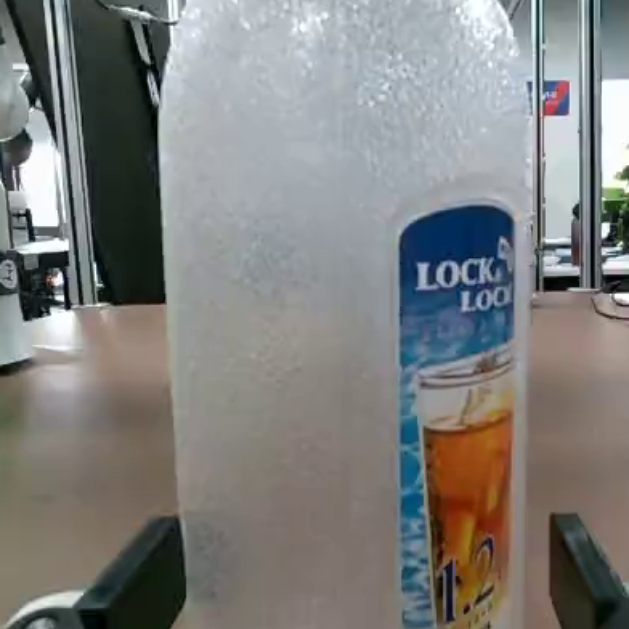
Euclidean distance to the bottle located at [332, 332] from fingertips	6.2 cm
